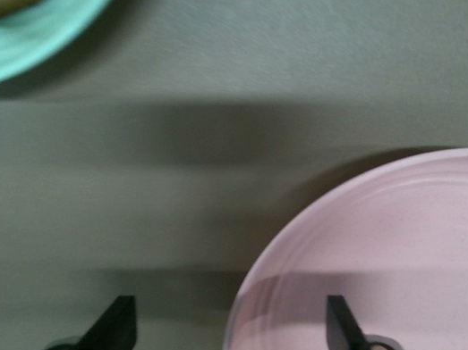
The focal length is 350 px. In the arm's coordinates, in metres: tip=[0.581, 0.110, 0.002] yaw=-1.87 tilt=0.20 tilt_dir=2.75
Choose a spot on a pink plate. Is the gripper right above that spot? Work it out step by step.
Pink plate: at (424, 241)
Spot straight below the gripper: (231, 305)
Offset right in the picture ~ 0.090 m
Offset up in the picture ~ 0.029 m
Picture right, in the arm's axes = (cos(yaw), sin(yaw)) = (cos(-1.87), sin(-1.87)) = (-0.295, -0.956)
Picture up, in the arm's axes = (-sin(yaw), cos(yaw)) = (0.956, -0.295)
Move = offset right * picture right + offset up * picture up = 0.090 * (-0.295, -0.956) + 0.029 * (0.956, -0.295) = (0.001, -0.095) m
Target = tip + move = (0.581, 0.110) + (0.001, -0.095) = (0.582, 0.015) m
Length of the move = sqrt(0.001**2 + (-0.095)**2) = 0.095 m
Lined up (within 0.02 m)? 0.095 >= 0.02, so no
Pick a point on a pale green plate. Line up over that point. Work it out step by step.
Pale green plate: at (3, 47)
Spot straight below the gripper: (231, 305)
Offset right in the picture ~ -0.083 m
Offset up in the picture ~ 0.118 m
Picture right, in the arm's axes = (cos(yaw), sin(yaw)) = (cos(-1.87), sin(-1.87)) = (-0.295, -0.956)
Picture up, in the arm's axes = (-sin(yaw), cos(yaw)) = (0.956, -0.295)
Move = offset right * picture right + offset up * picture up = -0.083 * (-0.295, -0.956) + 0.118 * (0.956, -0.295) = (0.137, 0.045) m
Target = tip + move = (0.581, 0.110) + (0.137, 0.045) = (0.718, 0.155) m
Length of the move = sqrt(0.137**2 + 0.045**2) = 0.144 m
Lined up already (within 0.02 m)? 0.144 >= 0.02, so no
